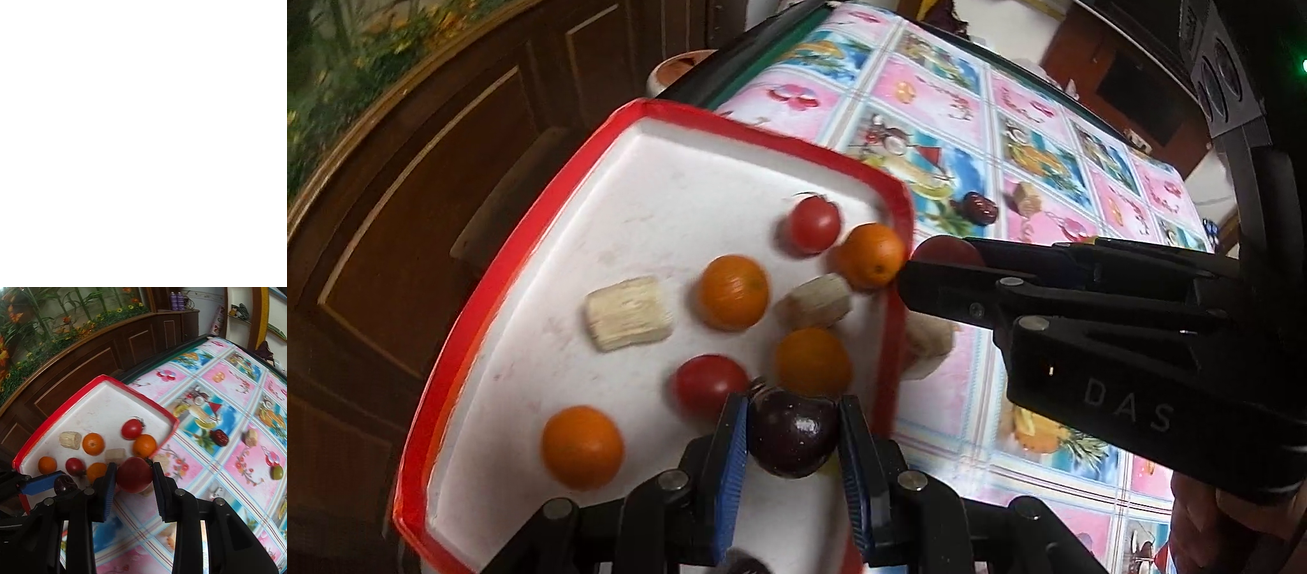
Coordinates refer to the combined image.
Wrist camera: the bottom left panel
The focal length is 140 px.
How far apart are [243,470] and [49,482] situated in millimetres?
273

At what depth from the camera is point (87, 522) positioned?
0.168ft

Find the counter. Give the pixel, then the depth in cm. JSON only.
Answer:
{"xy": [234, 424], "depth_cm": 20.9}

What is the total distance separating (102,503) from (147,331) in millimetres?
1255

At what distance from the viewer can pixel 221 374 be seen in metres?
0.276

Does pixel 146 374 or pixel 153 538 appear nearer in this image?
pixel 153 538

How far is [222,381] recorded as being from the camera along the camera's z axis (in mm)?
266

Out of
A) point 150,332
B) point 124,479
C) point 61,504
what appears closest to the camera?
point 61,504

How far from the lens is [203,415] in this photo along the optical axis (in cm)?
22.8

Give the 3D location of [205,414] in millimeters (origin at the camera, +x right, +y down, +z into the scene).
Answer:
(113, -29, 228)

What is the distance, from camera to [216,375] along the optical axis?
0.904 ft

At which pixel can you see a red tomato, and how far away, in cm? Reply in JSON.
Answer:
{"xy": [134, 477], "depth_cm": 10.6}

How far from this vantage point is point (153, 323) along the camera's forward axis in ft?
3.008

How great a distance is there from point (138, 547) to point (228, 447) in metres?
0.201

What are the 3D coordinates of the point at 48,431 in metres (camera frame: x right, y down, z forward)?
(-0.197, 0.002, 0.233)

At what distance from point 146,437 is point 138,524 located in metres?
0.121

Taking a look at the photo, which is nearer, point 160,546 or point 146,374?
point 160,546

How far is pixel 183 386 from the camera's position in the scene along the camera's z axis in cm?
26.5

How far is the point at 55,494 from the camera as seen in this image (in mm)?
171
